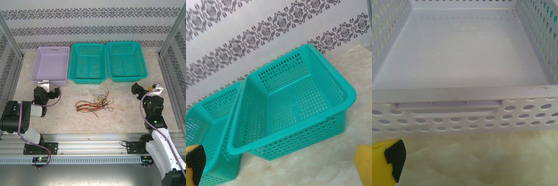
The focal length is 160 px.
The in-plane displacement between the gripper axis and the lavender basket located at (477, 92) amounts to 0.4 centimetres to the left and 2.6 centimetres up.
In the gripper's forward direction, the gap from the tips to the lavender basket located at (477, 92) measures 2.0 centimetres.
